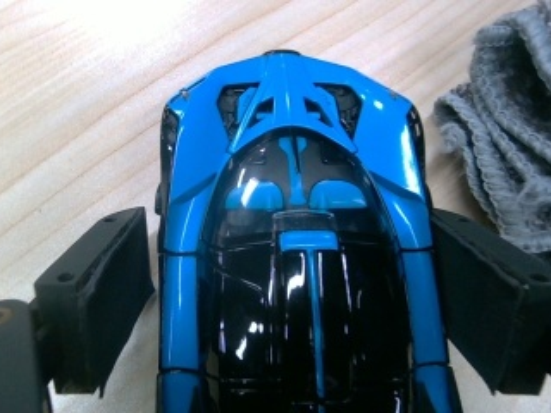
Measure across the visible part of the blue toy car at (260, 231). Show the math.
Actual size ≈ 5.6 cm
Edges: (159, 232), (429, 230)
Apparent size = √((429 − 159)² + (232 − 230)²) = 270 px
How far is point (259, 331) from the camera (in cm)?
6.7
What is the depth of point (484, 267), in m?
0.066
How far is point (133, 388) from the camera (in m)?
0.098
